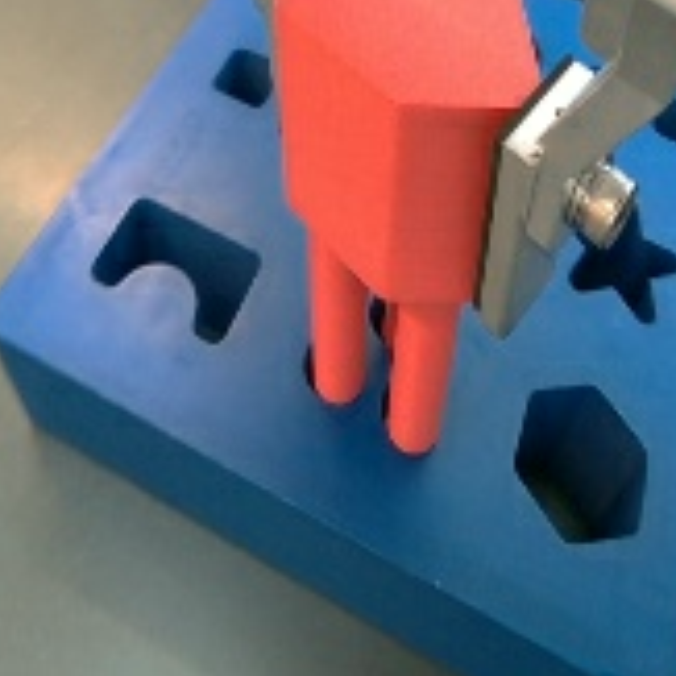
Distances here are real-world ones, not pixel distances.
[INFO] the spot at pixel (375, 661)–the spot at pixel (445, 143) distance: 147 mm
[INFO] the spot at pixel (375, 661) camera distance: 216 mm
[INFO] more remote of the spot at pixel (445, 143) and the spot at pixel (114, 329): the spot at pixel (114, 329)
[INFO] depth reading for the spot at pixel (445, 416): 200 mm
